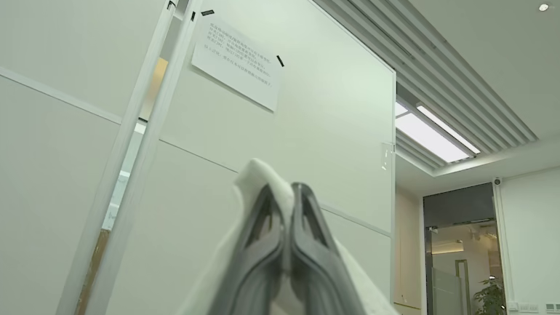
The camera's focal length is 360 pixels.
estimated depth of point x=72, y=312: 653 millimeters
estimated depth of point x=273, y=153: 1109 millimeters
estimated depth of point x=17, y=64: 691 millimeters
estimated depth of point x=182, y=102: 938 millimeters
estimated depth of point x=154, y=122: 865 millimeters
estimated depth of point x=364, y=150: 1438 millimeters
